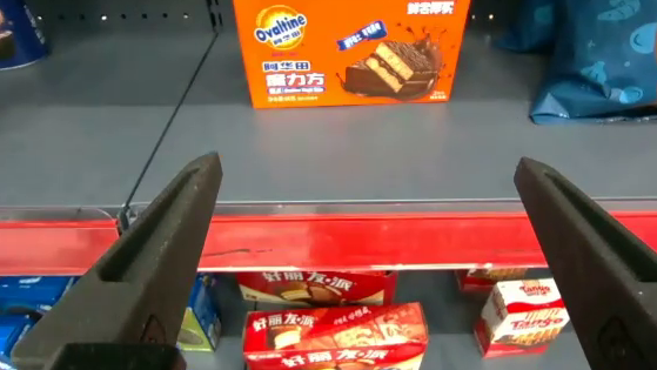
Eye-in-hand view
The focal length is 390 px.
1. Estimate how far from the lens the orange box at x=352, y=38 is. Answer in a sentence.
Looking through the camera, the orange box at x=352, y=38 is about 30.0 cm away.
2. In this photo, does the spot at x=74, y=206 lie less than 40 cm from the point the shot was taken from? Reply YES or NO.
YES
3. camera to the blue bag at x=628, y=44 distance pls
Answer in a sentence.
The depth at the blue bag at x=628, y=44 is 27.1 cm.
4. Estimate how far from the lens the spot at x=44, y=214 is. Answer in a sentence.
The z-distance from the camera to the spot at x=44, y=214 is 26.7 cm.
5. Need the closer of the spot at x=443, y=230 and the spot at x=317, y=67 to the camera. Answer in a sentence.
Comparing how far the spot at x=443, y=230 and the spot at x=317, y=67 are from the camera, the nearer is the spot at x=443, y=230.
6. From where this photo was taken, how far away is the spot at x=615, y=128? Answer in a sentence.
Relative to the camera, the spot at x=615, y=128 sits at a depth of 30.8 cm.
